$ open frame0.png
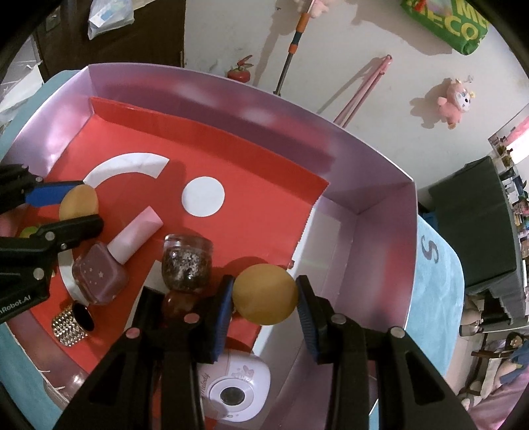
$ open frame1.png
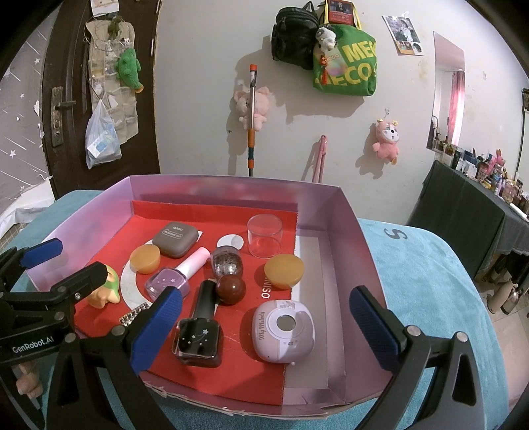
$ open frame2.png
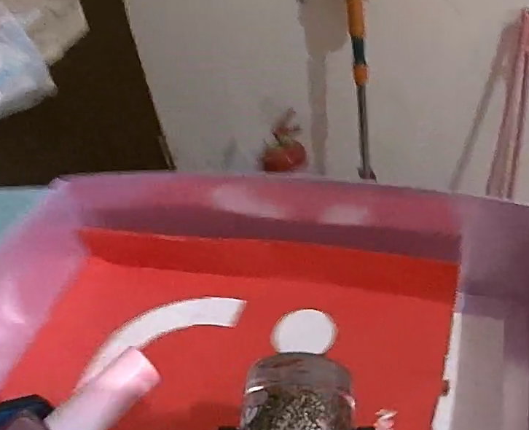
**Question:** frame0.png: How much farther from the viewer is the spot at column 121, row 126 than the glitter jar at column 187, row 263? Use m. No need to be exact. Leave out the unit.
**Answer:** 0.04

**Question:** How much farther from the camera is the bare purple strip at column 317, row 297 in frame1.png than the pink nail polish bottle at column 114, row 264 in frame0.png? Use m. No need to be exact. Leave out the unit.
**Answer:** 0.08

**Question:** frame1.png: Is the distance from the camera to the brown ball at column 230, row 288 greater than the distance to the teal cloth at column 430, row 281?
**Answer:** no

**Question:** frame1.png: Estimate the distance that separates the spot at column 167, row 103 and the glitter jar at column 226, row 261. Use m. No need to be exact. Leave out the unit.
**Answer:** 1.30

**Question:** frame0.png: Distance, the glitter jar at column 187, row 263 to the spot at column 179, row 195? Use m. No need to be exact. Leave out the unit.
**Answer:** 0.06

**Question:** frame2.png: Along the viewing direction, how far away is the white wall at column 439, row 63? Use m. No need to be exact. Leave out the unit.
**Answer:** 1.01

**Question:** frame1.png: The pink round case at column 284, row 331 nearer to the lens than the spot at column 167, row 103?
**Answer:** yes

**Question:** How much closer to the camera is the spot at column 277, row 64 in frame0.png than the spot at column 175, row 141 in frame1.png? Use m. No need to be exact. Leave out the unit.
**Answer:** 0.35

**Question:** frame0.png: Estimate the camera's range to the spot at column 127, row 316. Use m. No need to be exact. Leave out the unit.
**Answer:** 0.11

